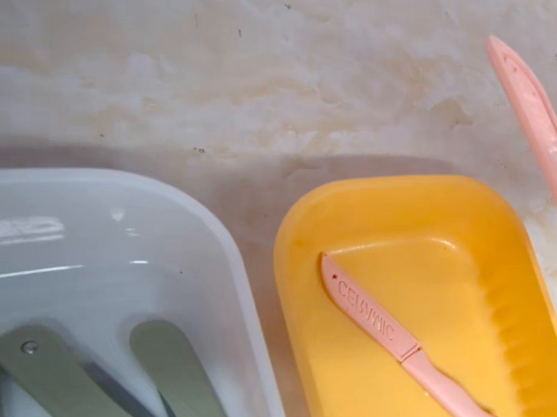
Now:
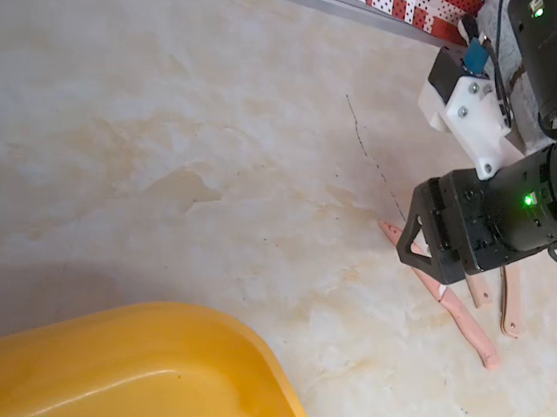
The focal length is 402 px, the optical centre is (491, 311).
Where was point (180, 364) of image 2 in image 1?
[448, 237]
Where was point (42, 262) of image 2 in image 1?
[377, 148]
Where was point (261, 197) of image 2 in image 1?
[496, 127]
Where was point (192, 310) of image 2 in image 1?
[482, 188]
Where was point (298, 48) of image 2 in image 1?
[524, 12]
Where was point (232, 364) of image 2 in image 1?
[486, 241]
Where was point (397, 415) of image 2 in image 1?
out of view
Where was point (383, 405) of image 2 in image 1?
out of view
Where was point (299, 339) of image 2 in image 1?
hidden
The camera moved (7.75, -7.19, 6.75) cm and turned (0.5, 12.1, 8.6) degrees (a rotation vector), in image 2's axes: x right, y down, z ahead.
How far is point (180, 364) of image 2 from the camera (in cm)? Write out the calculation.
In image 1: (448, 237)
Lens distortion: small
With the camera's turn undone = (448, 237) rotated by (-0.5, -12.1, -8.6) degrees = (348, 251)
Parallax in x = 348 - 180 = 168 px
Pixels from centre = 348 - 491 = -143 px
Depth = (focal length * move right - pixels from centre * move ahead) / parallax = (402 * 7.75 - (-143) * 6.75) / 168 = (3115.5 - (-965.25)) / 168 = 4080.75 / 168 = 24.3 cm
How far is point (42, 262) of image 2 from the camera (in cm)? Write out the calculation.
In image 1: (377, 148)
Lens distortion: small, but non-square pixels can throw off triangulation
Depth by eye: about 22.0 cm
